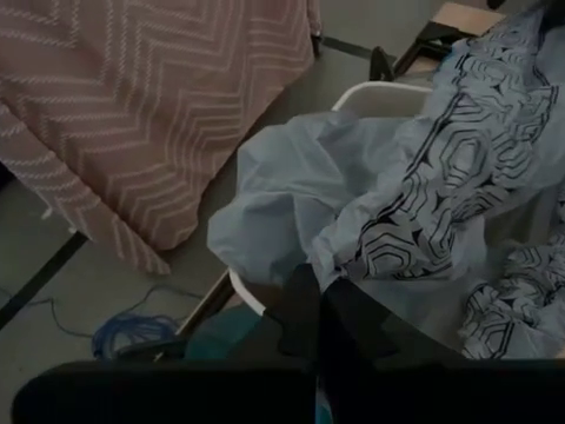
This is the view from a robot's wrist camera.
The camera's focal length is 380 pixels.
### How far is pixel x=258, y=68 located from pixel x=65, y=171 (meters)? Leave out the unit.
0.758

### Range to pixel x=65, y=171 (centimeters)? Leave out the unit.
89.1

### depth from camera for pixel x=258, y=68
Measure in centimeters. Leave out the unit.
136.4

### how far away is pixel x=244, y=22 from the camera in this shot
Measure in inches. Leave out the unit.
47.5

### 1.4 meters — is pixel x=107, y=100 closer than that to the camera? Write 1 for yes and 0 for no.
1

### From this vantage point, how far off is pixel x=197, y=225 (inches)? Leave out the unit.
52.7

